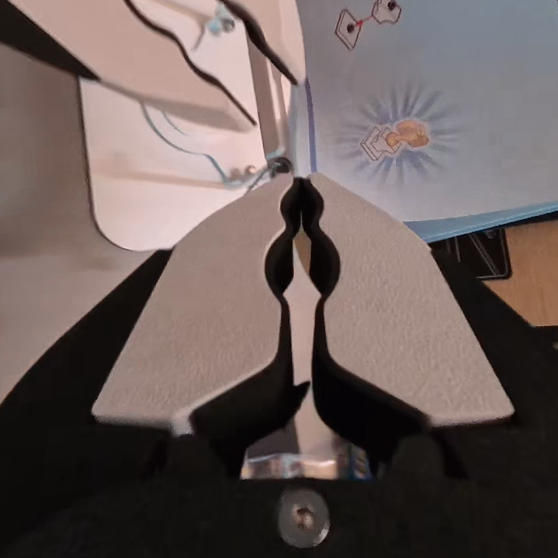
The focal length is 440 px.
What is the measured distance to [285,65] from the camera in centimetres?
14.3

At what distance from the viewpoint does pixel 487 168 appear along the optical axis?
0.501 feet

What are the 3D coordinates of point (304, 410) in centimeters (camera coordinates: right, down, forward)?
(2.3, 10.4, 39.4)

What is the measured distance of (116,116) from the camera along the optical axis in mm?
314

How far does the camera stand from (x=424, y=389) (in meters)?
0.070

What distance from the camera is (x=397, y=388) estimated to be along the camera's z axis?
70 millimetres

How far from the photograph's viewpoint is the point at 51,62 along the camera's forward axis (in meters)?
0.122

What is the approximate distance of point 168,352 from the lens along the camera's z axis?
0.077 metres

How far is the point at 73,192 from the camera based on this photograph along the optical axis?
304 millimetres

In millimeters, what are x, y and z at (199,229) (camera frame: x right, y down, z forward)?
(-18, -13, 103)

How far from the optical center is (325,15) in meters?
0.175
